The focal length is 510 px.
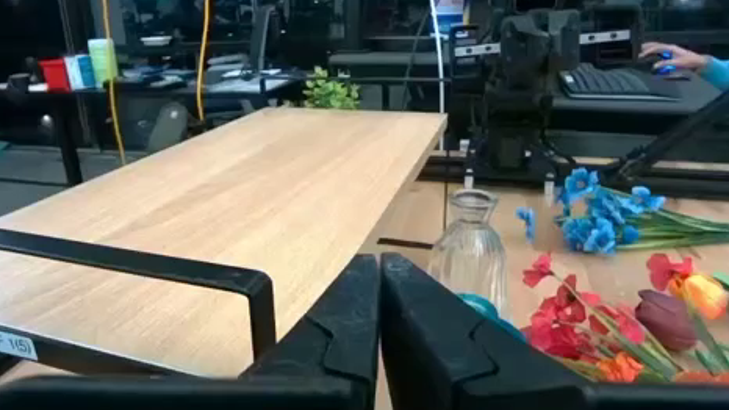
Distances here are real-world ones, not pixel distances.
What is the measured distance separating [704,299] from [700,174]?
0.393 m

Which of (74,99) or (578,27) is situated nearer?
(578,27)

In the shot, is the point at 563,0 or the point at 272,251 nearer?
the point at 272,251

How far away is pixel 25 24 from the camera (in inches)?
131.98

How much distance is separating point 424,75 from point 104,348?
994 millimetres

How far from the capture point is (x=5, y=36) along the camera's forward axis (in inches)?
134.07

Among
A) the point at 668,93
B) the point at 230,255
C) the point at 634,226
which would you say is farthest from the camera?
the point at 668,93

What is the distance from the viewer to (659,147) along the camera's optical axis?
0.691m

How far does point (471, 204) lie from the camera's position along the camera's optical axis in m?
0.392

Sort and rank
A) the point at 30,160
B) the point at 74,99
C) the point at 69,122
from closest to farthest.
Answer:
the point at 74,99, the point at 69,122, the point at 30,160

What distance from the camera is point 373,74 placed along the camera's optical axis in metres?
1.146

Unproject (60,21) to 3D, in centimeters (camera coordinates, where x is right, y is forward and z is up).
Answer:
(-212.9, 331.1, 128.7)

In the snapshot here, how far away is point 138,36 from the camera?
3485mm

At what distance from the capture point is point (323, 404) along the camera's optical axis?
0.035 m

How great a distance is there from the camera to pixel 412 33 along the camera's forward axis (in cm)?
117.5

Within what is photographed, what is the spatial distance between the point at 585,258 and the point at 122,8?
12.448 feet

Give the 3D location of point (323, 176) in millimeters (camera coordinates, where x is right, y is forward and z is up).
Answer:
(-27, 324, 19)

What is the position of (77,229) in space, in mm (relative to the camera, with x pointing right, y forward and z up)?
(-145, 243, -12)

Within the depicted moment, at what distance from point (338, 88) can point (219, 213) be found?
1.259 ft

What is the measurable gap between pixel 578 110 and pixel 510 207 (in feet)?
1.421

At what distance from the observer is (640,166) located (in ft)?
2.303

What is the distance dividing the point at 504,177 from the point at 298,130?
392mm
